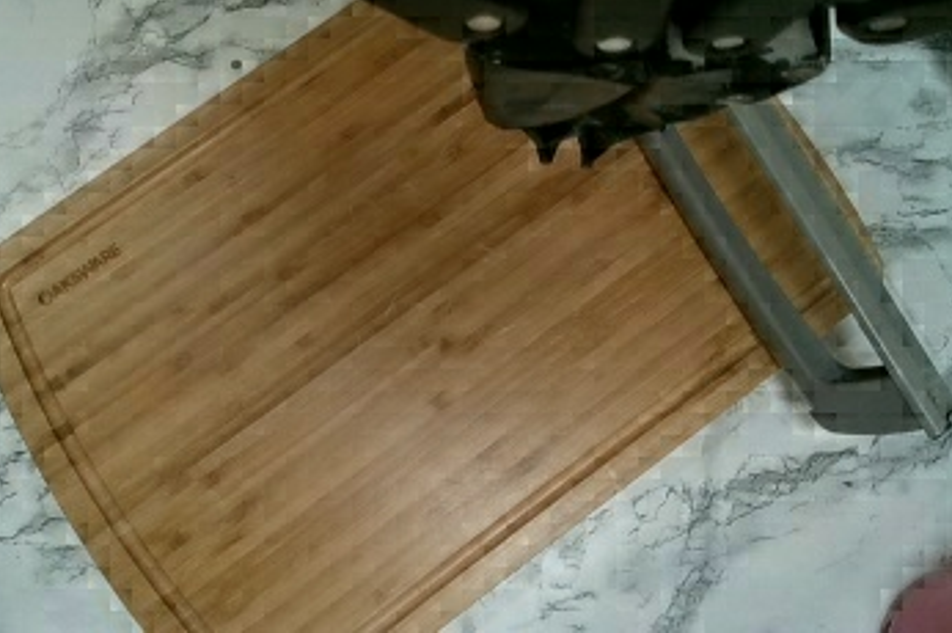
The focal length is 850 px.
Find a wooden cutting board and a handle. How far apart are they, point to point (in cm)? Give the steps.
Wooden cutting board: pixel (348, 356), depth: about 43.8 cm
Handle: pixel (755, 293), depth: about 41.9 cm
Gap across the image: about 20.5 cm
Depth gap = 43.8 - 41.9 = 1.9 cm
Total distance = sqrt(gap across the image^2 + depth gap^2) = sqrt(20.5^2 + 1.9^2) = 20.6 cm
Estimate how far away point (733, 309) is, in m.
0.436
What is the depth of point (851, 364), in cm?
44.7
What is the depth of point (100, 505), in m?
0.429
